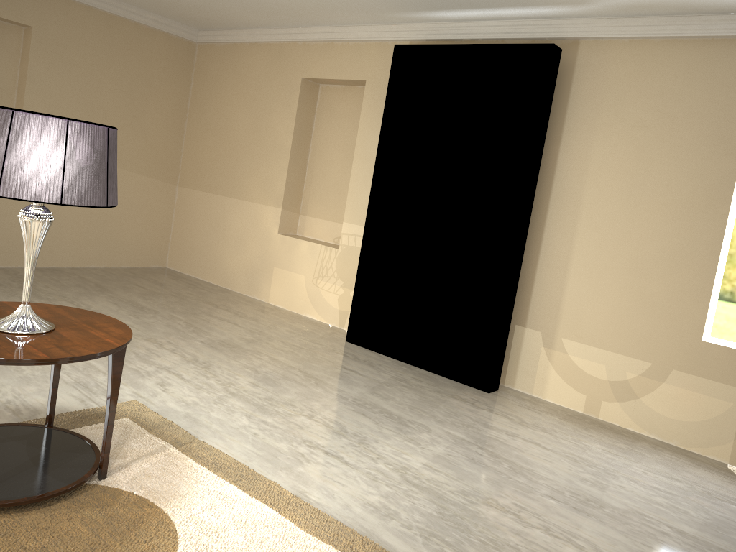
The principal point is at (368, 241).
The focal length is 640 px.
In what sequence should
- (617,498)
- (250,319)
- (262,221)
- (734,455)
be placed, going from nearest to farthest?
(617,498) → (734,455) → (250,319) → (262,221)

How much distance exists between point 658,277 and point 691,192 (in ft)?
1.63

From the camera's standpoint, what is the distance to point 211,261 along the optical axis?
236 inches

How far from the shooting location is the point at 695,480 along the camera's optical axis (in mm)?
3068

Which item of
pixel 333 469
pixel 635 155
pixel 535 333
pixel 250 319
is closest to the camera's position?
pixel 333 469

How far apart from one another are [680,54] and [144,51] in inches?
175

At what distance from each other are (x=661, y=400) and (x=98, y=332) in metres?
2.99

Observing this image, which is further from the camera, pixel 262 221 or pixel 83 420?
pixel 262 221

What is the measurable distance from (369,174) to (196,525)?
328 centimetres

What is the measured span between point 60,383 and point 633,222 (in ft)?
10.4

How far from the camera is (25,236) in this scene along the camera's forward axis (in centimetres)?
200

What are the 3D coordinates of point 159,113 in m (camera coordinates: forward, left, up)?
(6.04, 1.98, 1.22)

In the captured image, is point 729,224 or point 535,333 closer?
point 729,224

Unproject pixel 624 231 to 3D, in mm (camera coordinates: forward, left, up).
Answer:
(3729, -1501, 59)

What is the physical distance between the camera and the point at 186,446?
2496mm

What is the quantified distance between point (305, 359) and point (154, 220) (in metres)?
2.93

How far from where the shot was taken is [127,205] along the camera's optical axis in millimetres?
5959

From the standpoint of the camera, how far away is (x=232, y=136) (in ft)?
19.3

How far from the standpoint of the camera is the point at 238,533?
6.47ft

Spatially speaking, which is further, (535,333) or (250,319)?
(250,319)

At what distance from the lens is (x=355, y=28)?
4.96 m

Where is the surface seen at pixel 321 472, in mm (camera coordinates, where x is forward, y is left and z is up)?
(2502, 182, -907)

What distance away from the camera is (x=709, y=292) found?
11.3 ft
